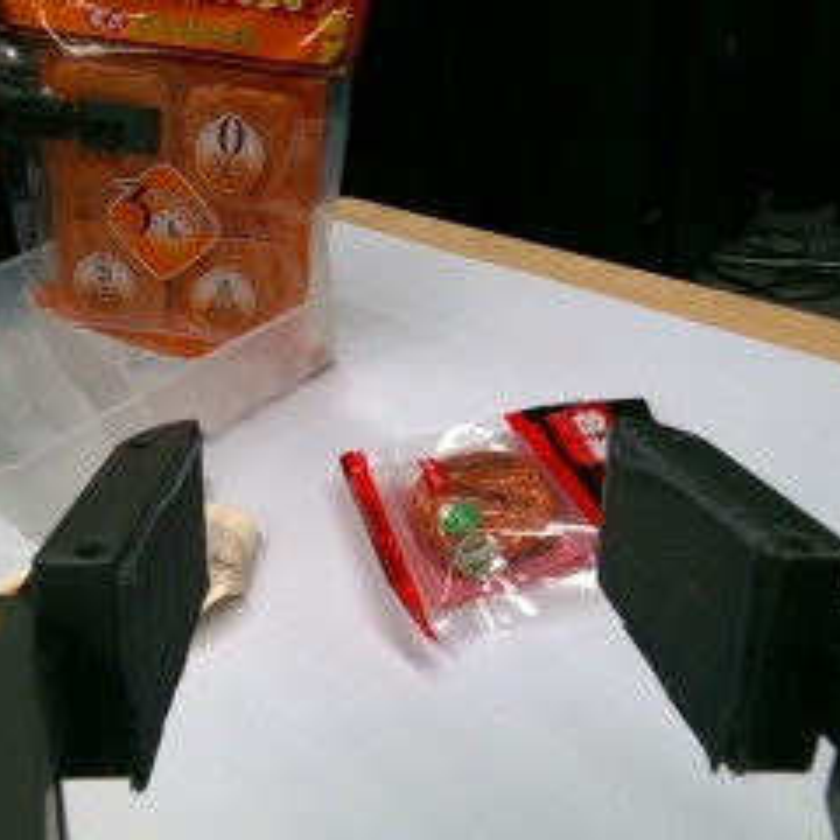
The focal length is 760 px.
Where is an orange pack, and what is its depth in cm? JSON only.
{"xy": [187, 218], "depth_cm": 39.9}
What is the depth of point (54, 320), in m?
0.442
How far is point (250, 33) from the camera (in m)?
0.355
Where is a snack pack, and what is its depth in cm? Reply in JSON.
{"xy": [477, 495], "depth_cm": 31.9}
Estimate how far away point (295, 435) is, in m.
0.417
